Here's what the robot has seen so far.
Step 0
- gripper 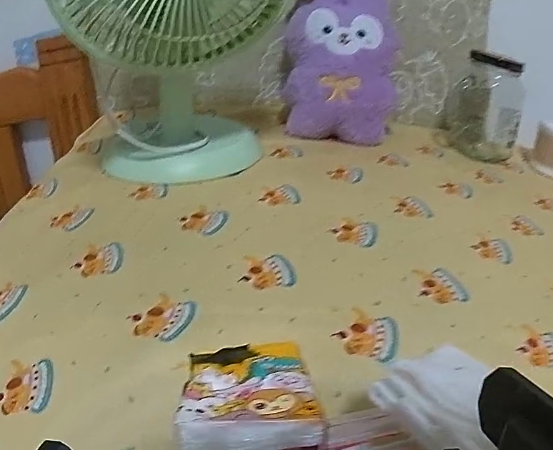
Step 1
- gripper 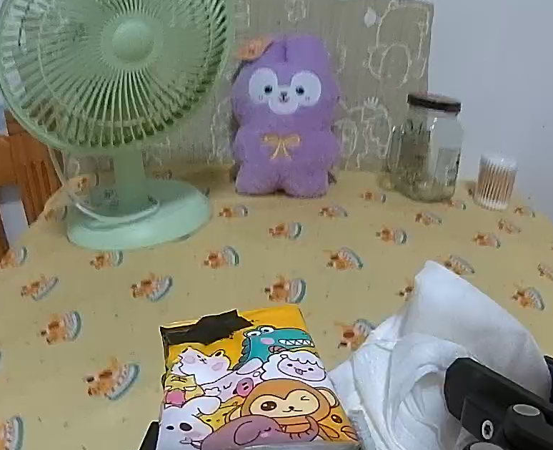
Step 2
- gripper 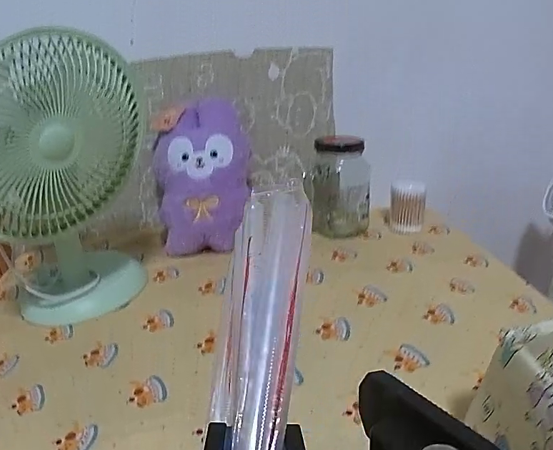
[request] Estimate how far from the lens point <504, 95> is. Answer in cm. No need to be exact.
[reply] 75 cm
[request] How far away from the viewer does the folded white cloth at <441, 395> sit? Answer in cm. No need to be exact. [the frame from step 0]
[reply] 14 cm
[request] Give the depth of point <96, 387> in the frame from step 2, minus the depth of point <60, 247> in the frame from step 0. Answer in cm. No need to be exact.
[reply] 5 cm
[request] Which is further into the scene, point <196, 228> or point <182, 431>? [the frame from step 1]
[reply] Point <196, 228>
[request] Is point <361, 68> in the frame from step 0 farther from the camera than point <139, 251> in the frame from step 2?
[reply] No
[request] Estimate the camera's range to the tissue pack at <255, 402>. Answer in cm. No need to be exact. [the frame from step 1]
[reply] 10 cm
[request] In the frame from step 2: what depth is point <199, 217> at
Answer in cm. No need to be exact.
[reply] 59 cm
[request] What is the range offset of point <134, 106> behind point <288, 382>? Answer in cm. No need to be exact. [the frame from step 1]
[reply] 25 cm
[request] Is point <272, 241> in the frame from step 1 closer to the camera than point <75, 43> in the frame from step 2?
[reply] No
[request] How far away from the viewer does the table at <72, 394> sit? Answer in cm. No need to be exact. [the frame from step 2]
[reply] 34 cm
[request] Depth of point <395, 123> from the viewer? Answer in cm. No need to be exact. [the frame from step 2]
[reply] 73 cm
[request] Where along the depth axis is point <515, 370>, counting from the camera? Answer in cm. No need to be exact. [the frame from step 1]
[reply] 12 cm
